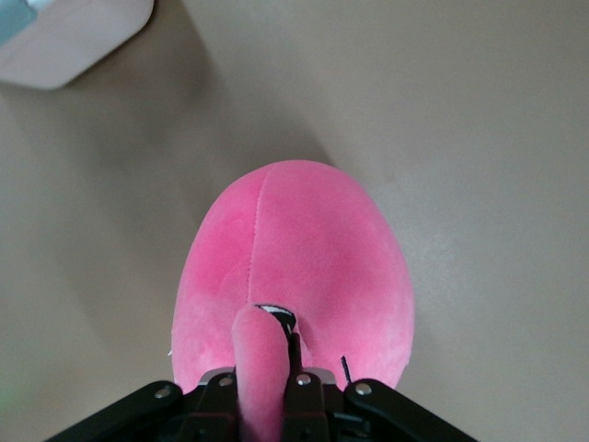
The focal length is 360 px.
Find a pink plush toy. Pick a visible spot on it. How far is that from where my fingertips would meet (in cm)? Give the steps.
Where the fingertips would meet: pixel (273, 352), depth ≈ 16.4 cm
Pink plush toy: pixel (293, 238), depth ≈ 17.4 cm
Ahead = object depth − fingertip depth = 17.4 − 16.4 = 1.0 cm
Right of the fingertips ≈ 0.9 cm
Down from the fingertips ≈ -5.2 cm
Distance = √(ahead² + right² + down²) = √(1.0² + 0.9² + (-5.2)²) = 5.4 cm
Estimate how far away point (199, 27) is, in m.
0.387
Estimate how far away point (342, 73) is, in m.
0.370
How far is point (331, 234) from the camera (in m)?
0.184
